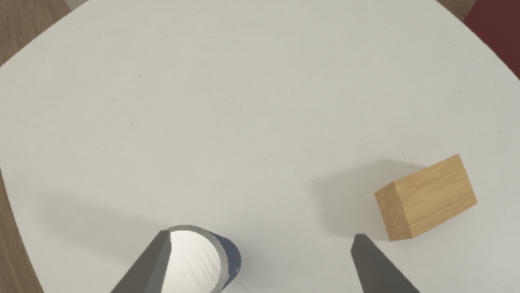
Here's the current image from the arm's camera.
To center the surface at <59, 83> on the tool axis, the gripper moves 11 inches to the left and 0 inches up.
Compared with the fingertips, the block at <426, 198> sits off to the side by 7 inches to the right.
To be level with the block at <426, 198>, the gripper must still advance 5 inches.
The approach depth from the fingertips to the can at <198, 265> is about 2 inches.
